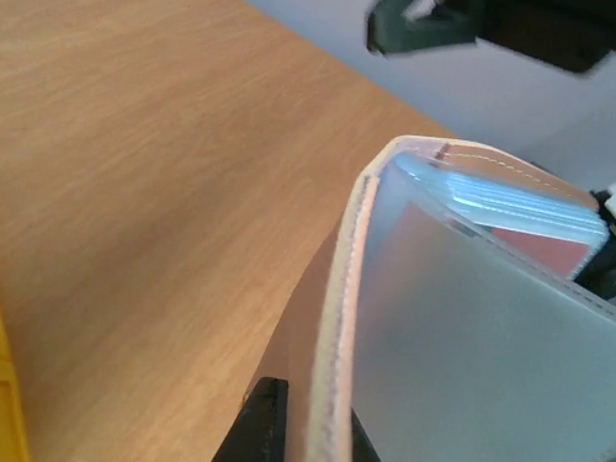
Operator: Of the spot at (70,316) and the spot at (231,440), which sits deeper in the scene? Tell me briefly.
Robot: Probably the spot at (70,316).
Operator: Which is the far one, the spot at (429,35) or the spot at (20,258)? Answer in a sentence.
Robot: The spot at (20,258) is more distant.
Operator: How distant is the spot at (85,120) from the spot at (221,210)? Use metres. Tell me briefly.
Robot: Roughly 0.178 m.
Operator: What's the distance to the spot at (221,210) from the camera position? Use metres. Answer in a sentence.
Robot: It's roughly 0.488 m from the lens.
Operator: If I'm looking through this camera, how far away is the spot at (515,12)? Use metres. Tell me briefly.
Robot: About 0.198 m.
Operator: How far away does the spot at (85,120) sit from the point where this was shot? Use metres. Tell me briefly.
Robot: About 0.504 m from the camera.
